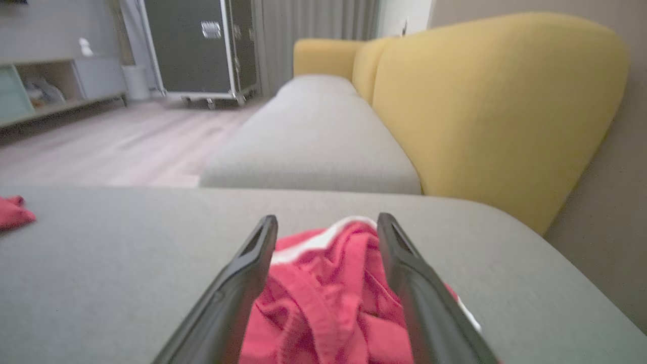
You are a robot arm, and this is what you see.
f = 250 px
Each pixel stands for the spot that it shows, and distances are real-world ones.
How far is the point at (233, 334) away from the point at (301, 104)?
1125 mm.
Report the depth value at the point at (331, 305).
173 mm.
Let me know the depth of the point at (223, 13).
2035 mm.
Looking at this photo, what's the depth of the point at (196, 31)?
2099 mm.
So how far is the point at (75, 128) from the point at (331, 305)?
2667 mm.
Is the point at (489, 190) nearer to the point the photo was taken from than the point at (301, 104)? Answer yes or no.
Yes.
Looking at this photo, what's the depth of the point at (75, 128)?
1869 mm.
